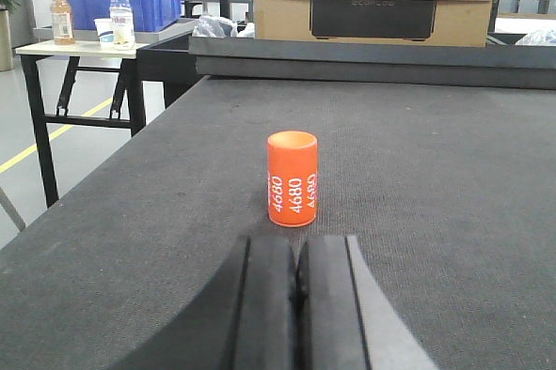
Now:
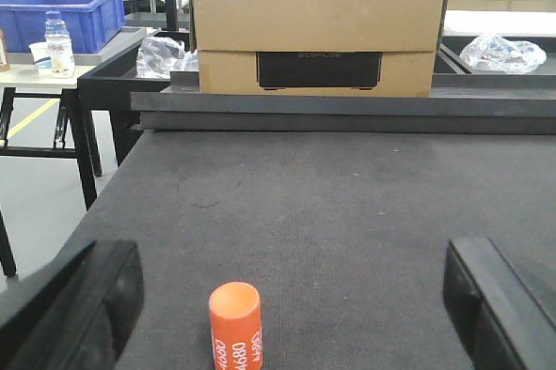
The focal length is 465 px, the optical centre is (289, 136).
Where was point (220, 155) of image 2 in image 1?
[271, 93]
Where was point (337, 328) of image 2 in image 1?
[391, 200]
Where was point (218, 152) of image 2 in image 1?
[270, 92]
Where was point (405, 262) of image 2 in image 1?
[460, 164]
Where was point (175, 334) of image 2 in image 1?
[230, 195]
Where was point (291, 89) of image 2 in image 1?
[342, 39]
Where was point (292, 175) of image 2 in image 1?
[342, 107]
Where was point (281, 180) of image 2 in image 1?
[332, 110]
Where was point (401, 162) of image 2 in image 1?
[454, 103]
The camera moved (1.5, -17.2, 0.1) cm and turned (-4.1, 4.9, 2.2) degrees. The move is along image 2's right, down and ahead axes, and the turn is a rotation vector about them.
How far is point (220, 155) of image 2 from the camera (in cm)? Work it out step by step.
In image 1: (271, 93)
Lens distortion: small
With the camera's turn undone = (271, 93) rotated by (4.1, -4.9, -2.2) degrees = (228, 60)
Shift in y = 60 − 155 = -95 px
Pixels from centre = 60 − 136 = -76 px
Depth = (focal length × move down − pixels from centre × move ahead) ÷ shift = (465 × (-17.2) − (-76) × 0.1) ÷ (-95) = (-7998 − (-7.6)) ÷ (-95) = -7990.4 ÷ (-95) = 84.1 cm
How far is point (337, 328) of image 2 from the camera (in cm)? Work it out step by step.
In image 1: (391, 200)
Lens distortion: small
With the camera's turn undone = (391, 200) rotated by (4.1, -4.9, -2.2) degrees = (351, 163)
Shift in y = 163 − 328 = -165 px
Pixels from centre = 163 − 136 = 27 px
Depth = (focal length × move down − pixels from centre × move ahead) ÷ shift = (465 × (-17.2) − 27 × 0.1) ÷ (-165) = (-7998 − 2.7) ÷ (-165) = -8000.7 ÷ (-165) = 48.5 cm
